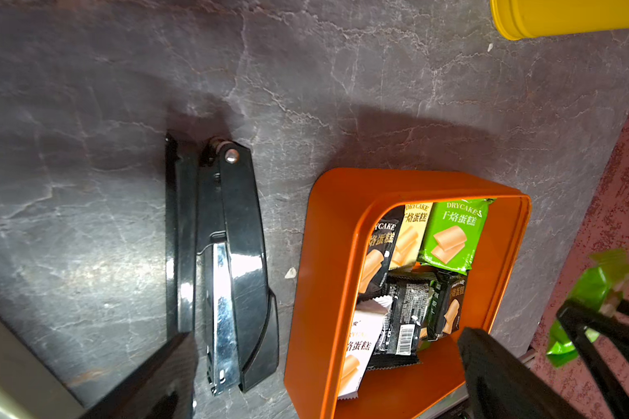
With depth measured from the camera, does `depth(the long black metal stapler seen at 212,220) > depth(the green packet seen at 457,218)` hold? No
Suppose the green packet seen at 457,218 is centered in the frame; which way should the camera turn to center the long black metal stapler seen at 212,220 instead, left or right? Left
Viewed in portrait after an anticlockwise quarter-turn, does the long black metal stapler seen at 212,220 lie toward the bottom or top? Bottom
If someone blew on the green packet seen at 457,218 from the side facing the middle of the photo, which way would it drift in the image, left or right? Right
Suppose we store range-from-camera for the long black metal stapler seen at 212,220 and the green packet seen at 457,218. Which gets the maximum of the two ranges, the long black metal stapler seen at 212,220 or the green packet seen at 457,218? The green packet
